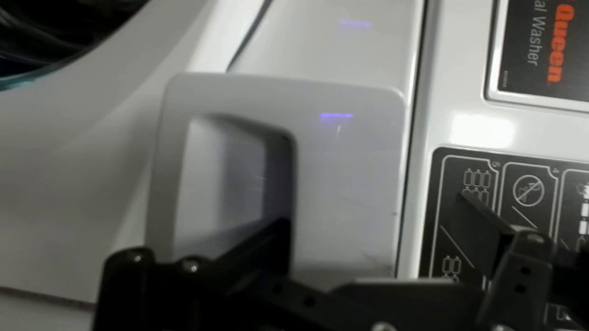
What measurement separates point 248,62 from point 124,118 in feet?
0.27

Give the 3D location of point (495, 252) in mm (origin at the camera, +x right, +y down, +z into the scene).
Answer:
(74, 32, 126)

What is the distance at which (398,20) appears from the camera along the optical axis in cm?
20.7

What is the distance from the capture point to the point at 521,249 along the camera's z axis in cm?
10.9

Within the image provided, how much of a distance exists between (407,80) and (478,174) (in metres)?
0.07

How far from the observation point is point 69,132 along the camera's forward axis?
19.9cm

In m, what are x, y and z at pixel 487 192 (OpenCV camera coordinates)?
(0.115, 0.016, 0.204)

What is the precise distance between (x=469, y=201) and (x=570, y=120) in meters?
0.12

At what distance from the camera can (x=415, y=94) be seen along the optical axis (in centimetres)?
20.8

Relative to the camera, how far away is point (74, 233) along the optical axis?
0.646 ft

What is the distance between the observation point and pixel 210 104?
114 mm

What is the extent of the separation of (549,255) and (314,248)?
73mm

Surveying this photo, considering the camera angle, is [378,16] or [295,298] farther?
[378,16]

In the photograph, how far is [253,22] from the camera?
21.7cm

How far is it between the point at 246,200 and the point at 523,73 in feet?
0.61

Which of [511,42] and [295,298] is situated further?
[511,42]

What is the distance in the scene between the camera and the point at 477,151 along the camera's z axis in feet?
0.67

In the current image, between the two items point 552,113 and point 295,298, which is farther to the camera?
point 552,113

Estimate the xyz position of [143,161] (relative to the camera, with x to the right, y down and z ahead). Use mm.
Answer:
(-88, -3, 194)

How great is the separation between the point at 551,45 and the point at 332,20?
132 mm

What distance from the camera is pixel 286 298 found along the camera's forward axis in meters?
0.09
